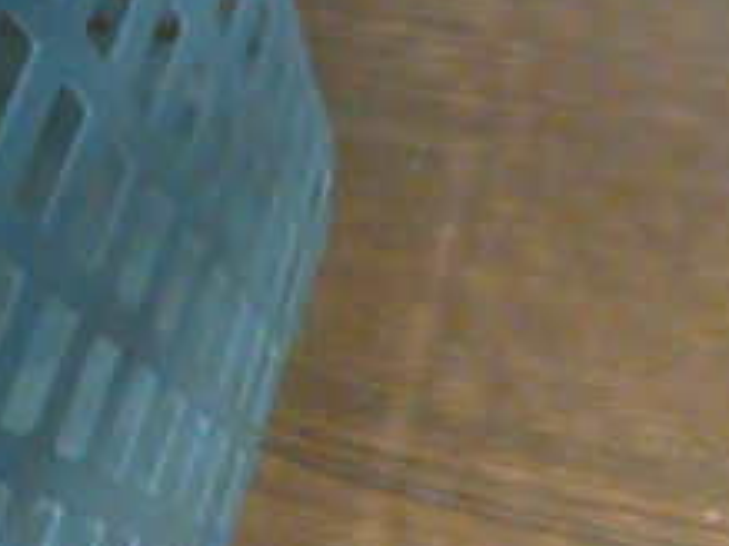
The range from the camera to the surface at (687, 387) is thirty-eight centimetres.
The segment joining the surface at (204, 357) and the surface at (44, 384) has a length of ten centimetres.
In the comparison between the surface at (484, 384) and the surface at (204, 357), the closer to the camera is the surface at (204, 357).
The camera sees the surface at (44, 384) at a depth of twenty-three centimetres.
Of the surface at (4, 54) and the surface at (224, 441), the shallower in depth is the surface at (4, 54).
A straight line from the surface at (224, 441) to the surface at (687, 387) would be sixteen centimetres long.
The depth of the surface at (218, 94) is thirty centimetres.
From the surface at (4, 54) to the surface at (484, 384) it is twenty-four centimetres.
